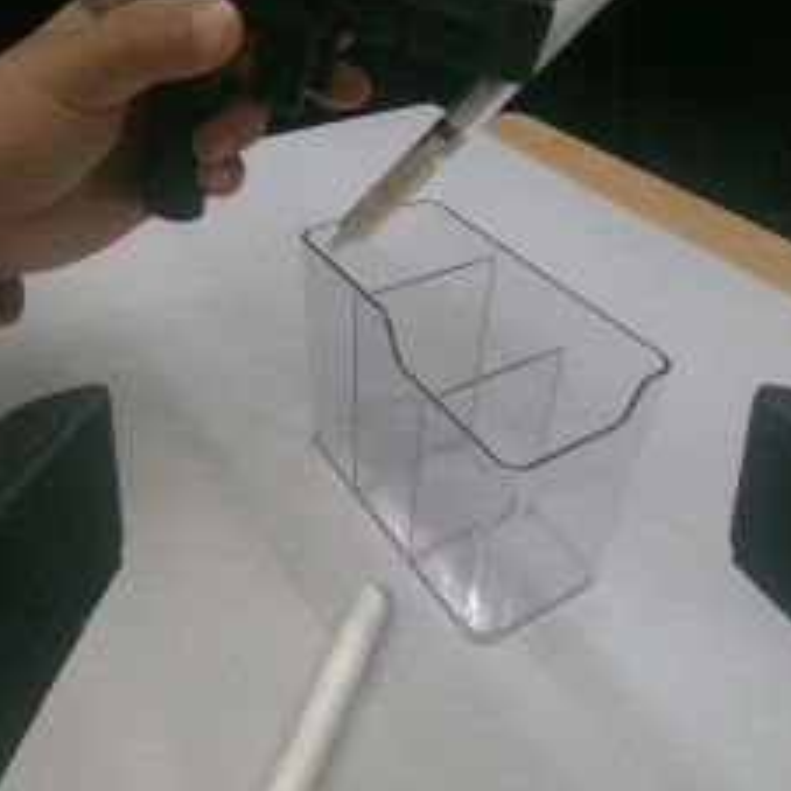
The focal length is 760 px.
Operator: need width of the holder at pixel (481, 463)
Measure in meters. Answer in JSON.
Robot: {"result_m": 0.130}
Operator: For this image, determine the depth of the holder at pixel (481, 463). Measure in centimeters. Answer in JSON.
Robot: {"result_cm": 21.7}
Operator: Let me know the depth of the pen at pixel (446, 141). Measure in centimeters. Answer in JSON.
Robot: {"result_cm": 24.6}
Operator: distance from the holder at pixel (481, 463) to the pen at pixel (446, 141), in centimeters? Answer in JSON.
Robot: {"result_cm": 10.5}
